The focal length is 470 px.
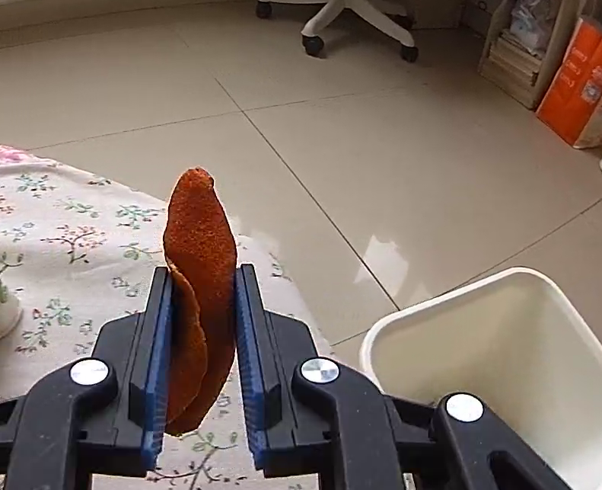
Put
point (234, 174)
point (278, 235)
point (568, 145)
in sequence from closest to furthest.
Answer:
point (278, 235) < point (234, 174) < point (568, 145)

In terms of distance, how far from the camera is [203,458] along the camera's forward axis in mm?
260

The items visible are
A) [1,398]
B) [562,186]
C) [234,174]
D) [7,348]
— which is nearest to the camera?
[1,398]

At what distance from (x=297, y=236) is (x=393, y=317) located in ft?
1.450

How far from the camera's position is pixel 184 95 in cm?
103.7

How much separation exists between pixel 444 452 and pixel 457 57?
1.644 m

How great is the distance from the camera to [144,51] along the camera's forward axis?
1.170 meters

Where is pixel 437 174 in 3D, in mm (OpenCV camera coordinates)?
(294, -139, 969)

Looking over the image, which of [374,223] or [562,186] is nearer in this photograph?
[374,223]

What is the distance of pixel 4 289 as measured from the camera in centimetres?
27.2

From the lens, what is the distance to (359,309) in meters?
0.697

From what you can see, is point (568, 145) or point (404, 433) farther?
point (568, 145)

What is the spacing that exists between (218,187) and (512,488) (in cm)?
81.0

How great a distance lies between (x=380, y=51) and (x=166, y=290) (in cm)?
145.0

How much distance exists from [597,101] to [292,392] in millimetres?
1349

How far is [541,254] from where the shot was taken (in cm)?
84.6

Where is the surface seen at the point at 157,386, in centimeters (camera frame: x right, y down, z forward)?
(-2.4, 2.5, 7.6)

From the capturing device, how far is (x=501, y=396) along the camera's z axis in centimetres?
47.3

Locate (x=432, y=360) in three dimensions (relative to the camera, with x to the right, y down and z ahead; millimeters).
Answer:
(128, 112, 431)

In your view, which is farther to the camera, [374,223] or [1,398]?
[374,223]

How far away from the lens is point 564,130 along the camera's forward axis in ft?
3.881

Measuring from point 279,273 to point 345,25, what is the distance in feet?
4.510

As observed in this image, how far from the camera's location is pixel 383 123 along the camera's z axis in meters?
1.077
